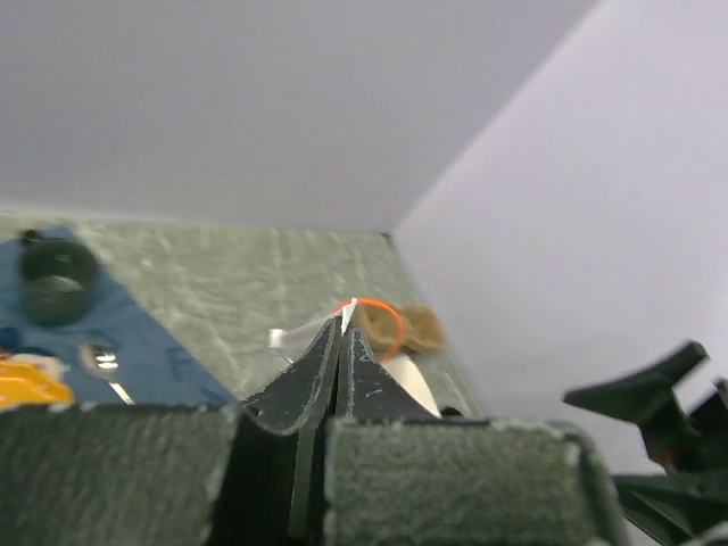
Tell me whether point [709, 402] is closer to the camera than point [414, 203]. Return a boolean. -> True
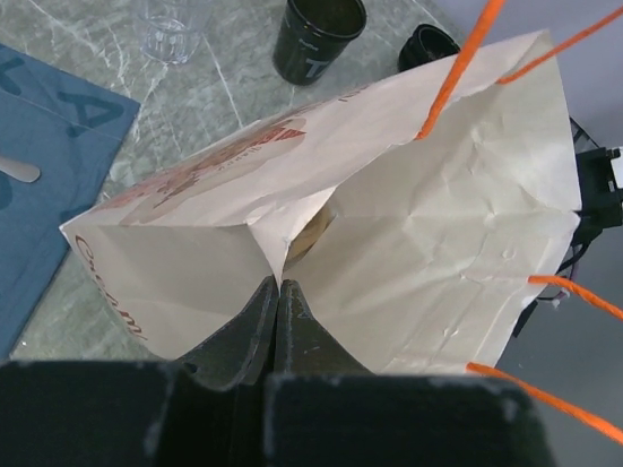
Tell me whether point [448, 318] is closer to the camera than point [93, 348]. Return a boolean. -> True
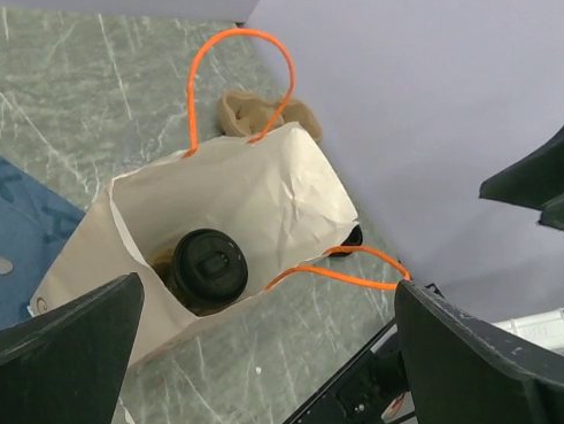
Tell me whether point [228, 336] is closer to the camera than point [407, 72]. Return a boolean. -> True
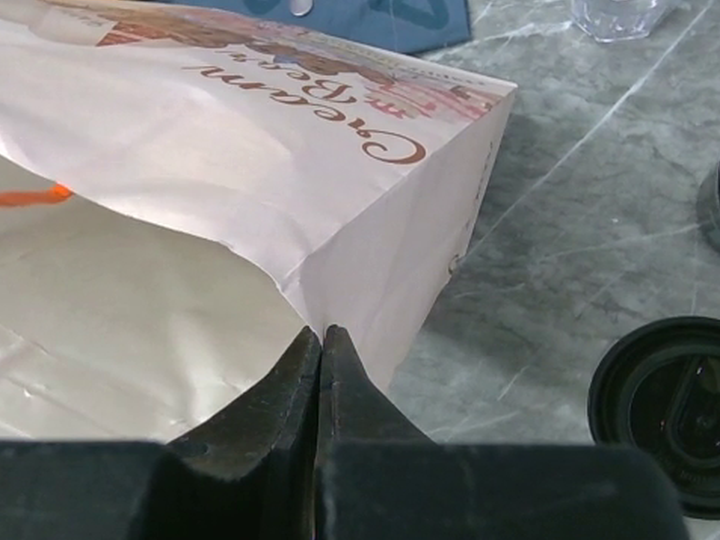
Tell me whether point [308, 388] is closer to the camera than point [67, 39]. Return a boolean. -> True
